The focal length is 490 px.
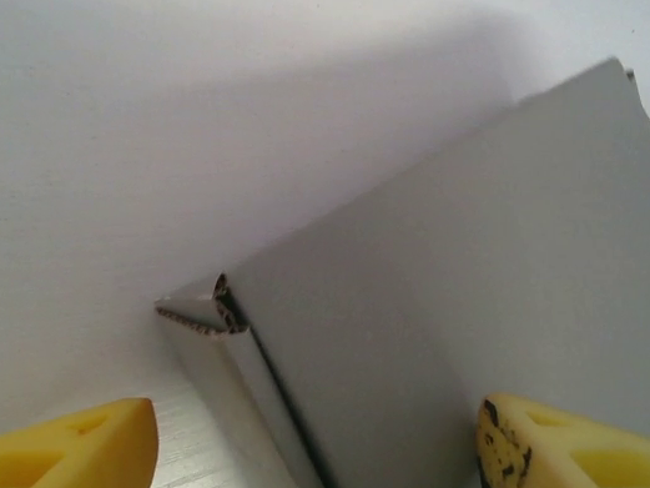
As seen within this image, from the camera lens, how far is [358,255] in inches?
4.06

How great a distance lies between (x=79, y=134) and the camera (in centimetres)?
10.1

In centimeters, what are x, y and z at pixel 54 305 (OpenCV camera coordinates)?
(-5.6, 1.3, 9.9)

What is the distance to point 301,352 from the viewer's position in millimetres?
91

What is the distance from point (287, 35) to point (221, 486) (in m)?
0.117

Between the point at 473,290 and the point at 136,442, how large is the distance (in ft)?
0.257

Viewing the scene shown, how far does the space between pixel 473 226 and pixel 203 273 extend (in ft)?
0.220

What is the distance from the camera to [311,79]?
0.438 ft

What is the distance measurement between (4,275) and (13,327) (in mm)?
11

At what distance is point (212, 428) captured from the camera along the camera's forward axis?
0.119 metres

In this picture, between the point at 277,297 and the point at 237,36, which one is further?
the point at 237,36

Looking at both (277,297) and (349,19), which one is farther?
(349,19)

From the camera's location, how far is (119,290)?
106 mm

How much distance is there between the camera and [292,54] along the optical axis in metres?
0.130

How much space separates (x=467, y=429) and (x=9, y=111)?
112mm

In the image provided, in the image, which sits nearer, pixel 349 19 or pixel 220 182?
pixel 220 182

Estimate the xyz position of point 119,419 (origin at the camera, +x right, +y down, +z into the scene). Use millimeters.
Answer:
(-33, 28, 77)

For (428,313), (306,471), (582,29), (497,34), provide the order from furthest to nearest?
(582,29) > (497,34) > (428,313) > (306,471)

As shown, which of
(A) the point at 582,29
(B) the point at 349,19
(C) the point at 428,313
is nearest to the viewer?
(C) the point at 428,313

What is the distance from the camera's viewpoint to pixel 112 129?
105 millimetres

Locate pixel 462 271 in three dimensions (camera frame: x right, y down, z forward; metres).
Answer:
(0.032, 0.006, 0.116)

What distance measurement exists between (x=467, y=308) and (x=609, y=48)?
0.177 m

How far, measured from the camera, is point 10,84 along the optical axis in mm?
94
